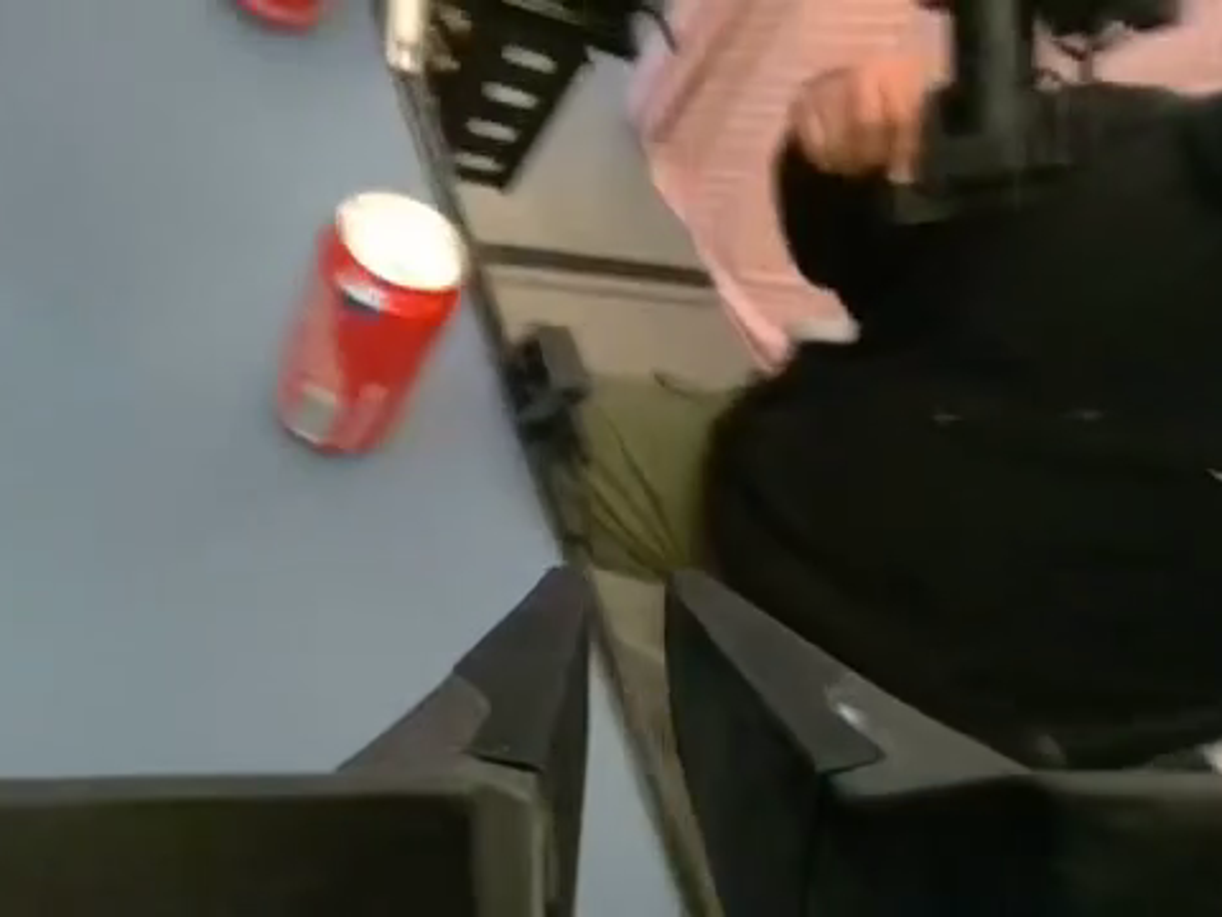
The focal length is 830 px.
How far does the can @ (393,255) extend at its longest, in cm? -> about 12.4 centimeters
How broad is the can @ (393,255), in cm? -> about 6.2 centimeters
